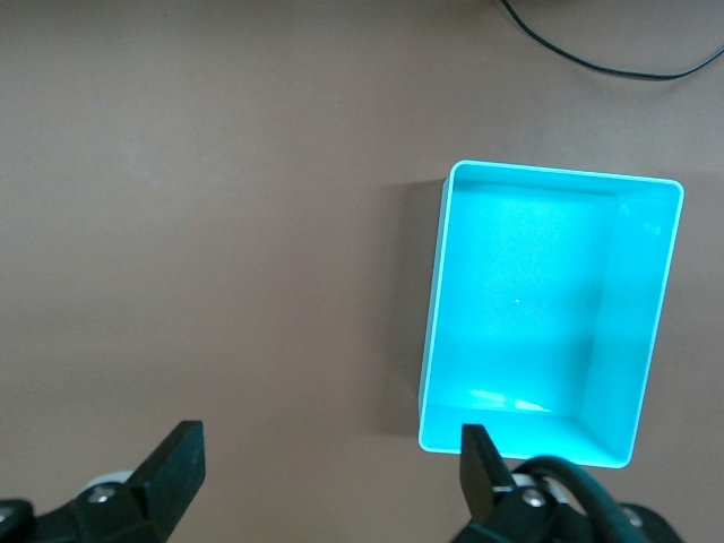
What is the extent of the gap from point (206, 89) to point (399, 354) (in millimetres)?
407

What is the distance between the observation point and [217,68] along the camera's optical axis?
0.52 metres

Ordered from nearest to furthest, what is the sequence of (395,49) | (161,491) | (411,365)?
(161,491), (395,49), (411,365)

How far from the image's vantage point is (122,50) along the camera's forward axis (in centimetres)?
51.9

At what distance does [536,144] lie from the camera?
1.743 feet

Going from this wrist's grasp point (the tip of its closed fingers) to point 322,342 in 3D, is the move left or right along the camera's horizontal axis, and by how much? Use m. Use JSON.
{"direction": "left", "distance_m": 0.044}

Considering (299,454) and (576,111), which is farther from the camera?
(299,454)

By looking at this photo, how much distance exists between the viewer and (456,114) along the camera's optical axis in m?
0.53

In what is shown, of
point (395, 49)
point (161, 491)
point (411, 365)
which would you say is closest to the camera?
point (161, 491)

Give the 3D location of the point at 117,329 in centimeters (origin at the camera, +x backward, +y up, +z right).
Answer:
(-57.3, -7.4, -32.6)

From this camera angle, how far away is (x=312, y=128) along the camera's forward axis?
0.53 m

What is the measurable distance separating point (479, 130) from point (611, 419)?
0.38 meters

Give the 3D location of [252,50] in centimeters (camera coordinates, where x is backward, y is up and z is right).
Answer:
(-51.8, 26.6, -13.3)

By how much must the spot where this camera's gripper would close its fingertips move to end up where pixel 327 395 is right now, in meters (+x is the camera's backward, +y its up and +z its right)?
(-0.419, -0.103, -0.039)

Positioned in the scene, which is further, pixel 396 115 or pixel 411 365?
pixel 411 365

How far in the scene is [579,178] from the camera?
1.484ft

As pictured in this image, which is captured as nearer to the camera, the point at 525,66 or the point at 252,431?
the point at 525,66

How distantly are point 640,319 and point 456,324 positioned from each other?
20.7 centimetres

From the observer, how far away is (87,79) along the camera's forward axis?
525 mm

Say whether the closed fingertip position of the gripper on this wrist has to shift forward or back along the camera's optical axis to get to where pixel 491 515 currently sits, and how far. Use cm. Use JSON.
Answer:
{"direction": "back", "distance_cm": 6.3}

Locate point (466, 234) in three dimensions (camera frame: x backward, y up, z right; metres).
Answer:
(-0.549, 0.048, 0.128)

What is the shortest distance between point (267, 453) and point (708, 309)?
612 mm

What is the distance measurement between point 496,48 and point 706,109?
26.5cm

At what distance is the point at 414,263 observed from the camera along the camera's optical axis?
21.85 inches

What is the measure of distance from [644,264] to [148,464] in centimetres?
52.3

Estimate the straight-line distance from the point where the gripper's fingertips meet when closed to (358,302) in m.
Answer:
0.40

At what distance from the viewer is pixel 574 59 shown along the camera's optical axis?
513 mm
